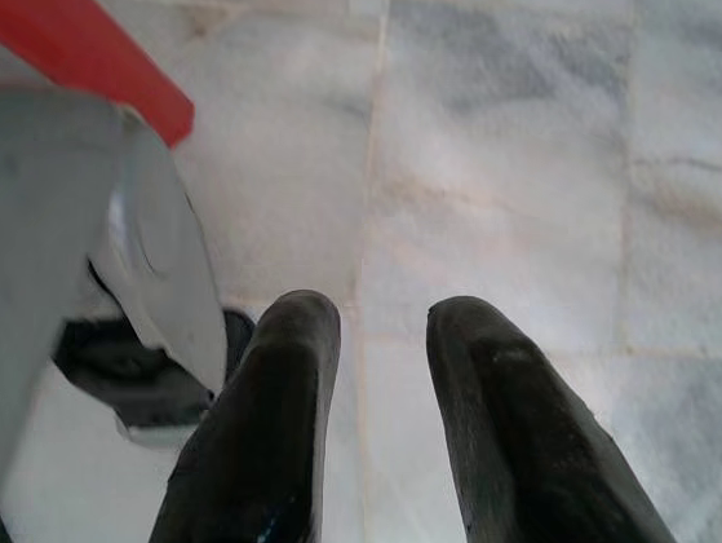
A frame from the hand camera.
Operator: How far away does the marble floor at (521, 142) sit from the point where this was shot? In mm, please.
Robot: 570 mm
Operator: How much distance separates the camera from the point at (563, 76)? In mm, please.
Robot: 580 mm
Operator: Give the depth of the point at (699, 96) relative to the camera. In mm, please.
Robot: 582 mm
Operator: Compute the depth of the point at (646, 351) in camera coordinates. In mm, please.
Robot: 545 mm
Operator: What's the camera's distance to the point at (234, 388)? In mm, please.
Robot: 67 mm
